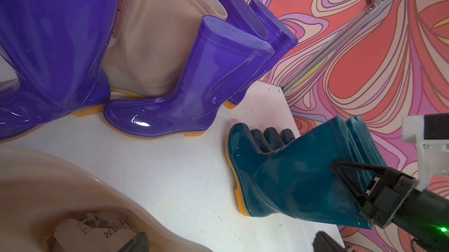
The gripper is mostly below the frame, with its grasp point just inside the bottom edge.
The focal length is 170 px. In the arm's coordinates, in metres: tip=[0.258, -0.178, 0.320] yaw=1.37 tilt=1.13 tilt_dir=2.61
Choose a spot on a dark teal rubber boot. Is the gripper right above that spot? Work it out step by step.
Dark teal rubber boot: pixel (290, 179)
Spot straight below the gripper: (192, 247)
Gap right in the picture ~ 0.238 m
Gap up in the picture ~ 0.124 m
Picture right, in the arm's axes = (cos(yaw), sin(yaw)) = (cos(1.37), sin(1.37)) = (0.199, 0.980)
Picture up, in the arm's axes = (-sin(yaw), cos(yaw)) = (-0.980, 0.199)
Move = gap right * picture right + gap up * picture up = 0.238 * (0.199, 0.980) + 0.124 * (-0.980, 0.199) = (-0.074, 0.258) m
Target = tip + move = (0.258, -0.178) + (-0.074, 0.258) = (0.184, 0.080) m
Length of the move = sqrt((-0.074)**2 + 0.258**2) = 0.268 m
Lined up (within 0.02 m)? 0.268 >= 0.02, so no
